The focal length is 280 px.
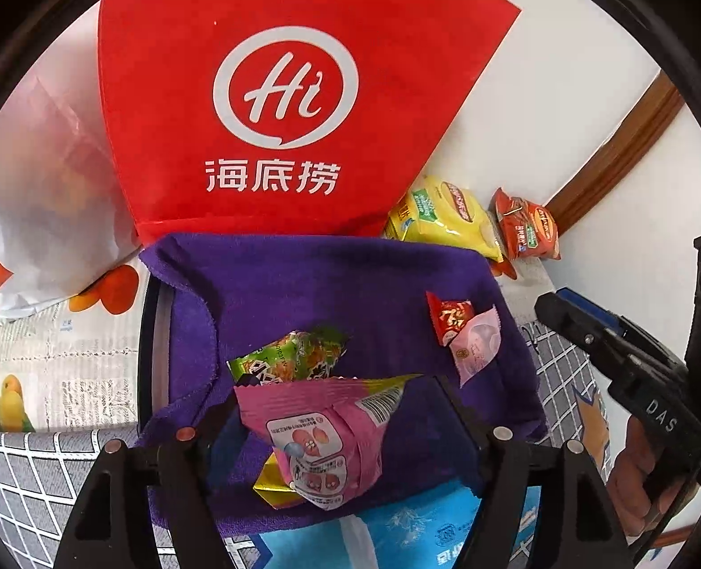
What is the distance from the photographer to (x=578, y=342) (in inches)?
4.12

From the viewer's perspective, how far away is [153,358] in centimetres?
15.1

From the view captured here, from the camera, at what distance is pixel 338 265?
0.249 metres

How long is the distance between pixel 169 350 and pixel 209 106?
16.7cm

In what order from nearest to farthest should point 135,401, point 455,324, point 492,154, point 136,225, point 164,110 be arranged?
point 164,110, point 135,401, point 136,225, point 455,324, point 492,154

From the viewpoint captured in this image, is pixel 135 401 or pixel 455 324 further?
pixel 455 324

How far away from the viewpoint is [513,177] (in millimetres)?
391

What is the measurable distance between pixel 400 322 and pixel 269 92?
0.211m

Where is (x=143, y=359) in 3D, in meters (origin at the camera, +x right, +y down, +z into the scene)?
(-0.138, 0.047, 0.140)

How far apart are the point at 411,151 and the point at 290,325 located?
16.4 cm

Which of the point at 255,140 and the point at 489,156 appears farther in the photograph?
the point at 489,156

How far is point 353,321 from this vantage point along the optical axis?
0.233 metres

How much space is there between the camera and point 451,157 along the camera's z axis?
1.098 feet

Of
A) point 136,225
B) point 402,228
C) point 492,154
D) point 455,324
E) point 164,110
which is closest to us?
point 164,110

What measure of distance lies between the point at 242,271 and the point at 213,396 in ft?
0.341

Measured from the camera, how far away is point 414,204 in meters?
0.284

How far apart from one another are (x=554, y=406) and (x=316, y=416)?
34.3cm

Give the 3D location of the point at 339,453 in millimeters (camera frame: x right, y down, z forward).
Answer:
(-4, 63, 90)

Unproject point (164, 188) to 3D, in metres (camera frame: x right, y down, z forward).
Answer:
(-0.129, -0.071, 0.153)

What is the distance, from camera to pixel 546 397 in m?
0.261

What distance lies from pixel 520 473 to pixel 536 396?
22.3 cm

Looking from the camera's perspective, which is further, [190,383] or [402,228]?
[402,228]

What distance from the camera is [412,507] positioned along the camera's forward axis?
12.0 cm
